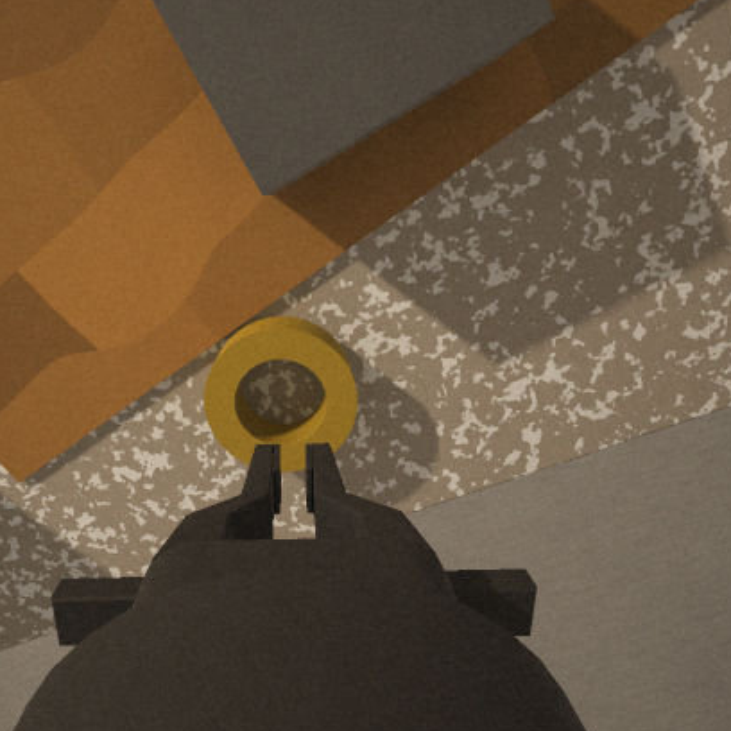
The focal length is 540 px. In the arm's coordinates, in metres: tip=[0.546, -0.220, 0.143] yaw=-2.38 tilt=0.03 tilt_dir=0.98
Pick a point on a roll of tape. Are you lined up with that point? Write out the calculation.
Roll of tape: at (280, 344)
Spot straight below the gripper: (296, 394)
Gap right in the picture ~ -0.005 m
Gap up in the picture ~ 0.025 m
Picture right, in the arm's axes = (cos(yaw), sin(yaw)) = (cos(-2.38), sin(-2.38)) = (-0.724, -0.690)
Picture up, in the arm's axes = (-sin(yaw), cos(yaw)) = (0.690, -0.724)
Move = gap right * picture right + gap up * picture up = -0.005 * (-0.724, -0.690) + 0.025 * (0.690, -0.724) = (0.021, -0.015) m
New position = tip + move = (0.546, -0.220) + (0.021, -0.015) = (0.567, -0.235) m
Distance to move = sqrt(0.021**2 + (-0.015)**2) = 0.026 m
Lined up (within 0.02 m)? 0.026 >= 0.02, so no
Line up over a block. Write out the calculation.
Block: at (337, 31)
Spot straight below the gripper: (296, 394)
Gap right in the picture ~ 0.012 m
Gap up in the picture ~ 0.110 m
Picture right, in the arm's axes = (cos(yaw), sin(yaw)) = (cos(-2.38), sin(-2.38)) = (-0.724, -0.690)
Picture up, in the arm's axes = (-sin(yaw), cos(yaw)) = (0.690, -0.724)
Move = gap right * picture right + gap up * picture up = 0.012 * (-0.724, -0.690) + 0.110 * (0.690, -0.724) = (0.067, -0.088) m
New position = tip + move = (0.546, -0.220) + (0.067, -0.088) = (0.613, -0.308) m
Distance to move = sqrt(0.067**2 + (-0.088)**2) = 0.111 m
Lined up before moving (within 0.02 m)? 0.111 >= 0.02, so no
